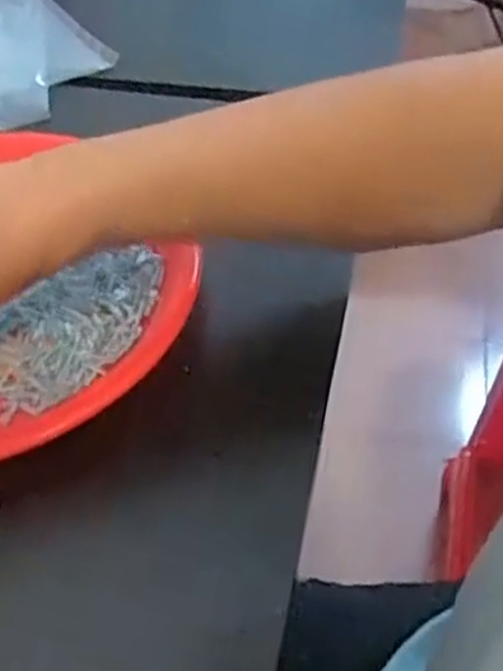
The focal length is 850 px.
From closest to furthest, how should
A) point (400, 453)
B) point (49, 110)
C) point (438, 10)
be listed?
point (49, 110)
point (400, 453)
point (438, 10)

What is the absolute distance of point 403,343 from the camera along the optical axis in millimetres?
1379

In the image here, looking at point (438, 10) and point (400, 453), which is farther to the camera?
point (438, 10)

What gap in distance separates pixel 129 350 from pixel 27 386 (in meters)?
0.049

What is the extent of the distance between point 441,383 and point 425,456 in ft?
0.452

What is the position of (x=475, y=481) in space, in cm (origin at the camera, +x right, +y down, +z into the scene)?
(25.4, 16.2, 98.3)

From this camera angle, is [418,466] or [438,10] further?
[438,10]

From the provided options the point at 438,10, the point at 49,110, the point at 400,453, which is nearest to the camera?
the point at 49,110

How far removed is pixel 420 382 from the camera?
4.656ft

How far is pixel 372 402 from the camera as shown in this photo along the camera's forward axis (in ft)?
4.712

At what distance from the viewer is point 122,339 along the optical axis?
1.342 feet

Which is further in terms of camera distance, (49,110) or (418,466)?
(418,466)

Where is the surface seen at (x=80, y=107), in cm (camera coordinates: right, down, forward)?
(-11.6, -15.6, 56.3)

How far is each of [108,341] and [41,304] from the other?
0.044 meters

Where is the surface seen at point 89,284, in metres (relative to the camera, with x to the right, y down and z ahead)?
(-0.083, -0.027, 0.436)

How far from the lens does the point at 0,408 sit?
38.8cm

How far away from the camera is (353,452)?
1471 mm

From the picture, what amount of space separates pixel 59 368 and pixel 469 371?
3.620ft

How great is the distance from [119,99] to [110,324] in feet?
0.707

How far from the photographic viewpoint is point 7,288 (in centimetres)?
33.4

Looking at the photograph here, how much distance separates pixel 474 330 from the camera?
1.361 m

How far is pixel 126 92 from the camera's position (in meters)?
0.576

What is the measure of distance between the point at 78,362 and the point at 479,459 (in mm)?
695
